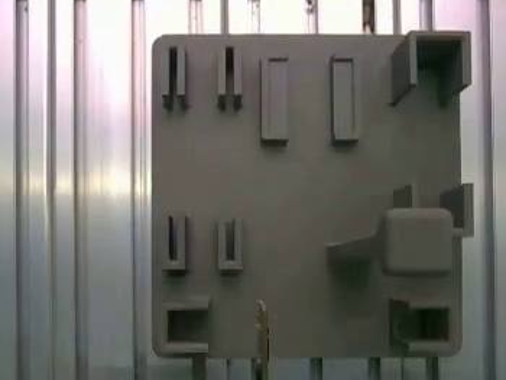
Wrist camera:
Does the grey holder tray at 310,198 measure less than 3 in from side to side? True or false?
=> False.
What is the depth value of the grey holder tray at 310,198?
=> 38.2 cm.
